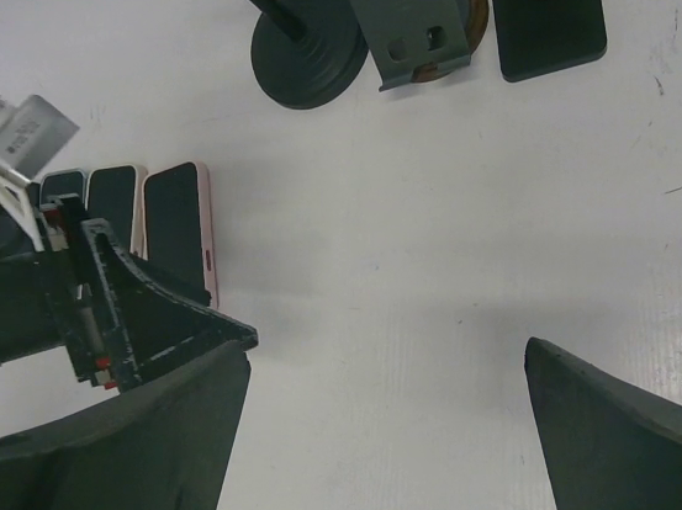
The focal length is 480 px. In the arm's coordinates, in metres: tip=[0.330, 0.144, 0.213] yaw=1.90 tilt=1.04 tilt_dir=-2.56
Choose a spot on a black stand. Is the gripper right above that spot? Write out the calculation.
Black stand: at (308, 52)
Spot straight below the gripper: (503, 346)
Offset right in the image ≈ -0.145 m
Offset up in the image ≈ 0.238 m
Image right, in the arm's axes = (cos(yaw), sin(yaw)) = (cos(1.90), sin(1.90)) = (-0.323, 0.946)
Image up, in the arm's axes = (-sin(yaw), cos(yaw)) = (-0.946, -0.323)
Move = offset right × image right + offset up × image up = -0.145 × (-0.323, 0.946) + 0.238 × (-0.946, -0.323) = (-0.178, -0.214) m
Goal = tip + move = (0.330, 0.144) + (-0.178, -0.214) = (0.152, -0.070) m
Distance to move = √((-0.178)² + (-0.214)²) = 0.278 m
Lined up (within 0.02 m)? 0.278 ≥ 0.02, so no
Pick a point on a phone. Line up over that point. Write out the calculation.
Phone: at (176, 195)
Spot straight below the gripper: (503, 346)
Offset right in the image ≈ -0.297 m
Offset up in the image ≈ 0.140 m
Image right, in the arm's axes = (cos(yaw), sin(yaw)) = (cos(1.90), sin(1.90)) = (-0.323, 0.946)
Image up, in the arm's axes = (-sin(yaw), cos(yaw)) = (-0.946, -0.323)
Move = offset right × image right + offset up × image up = -0.297 × (-0.323, 0.946) + 0.140 × (-0.946, -0.323) = (-0.037, -0.326) m
Goal = tip + move = (0.330, 0.144) + (-0.037, -0.326) = (0.293, -0.182) m
Distance to move = √((-0.037)² + (-0.326)²) = 0.328 m
Lined up to begin with (within 0.02 m)? 0.328 ≥ 0.02, so no
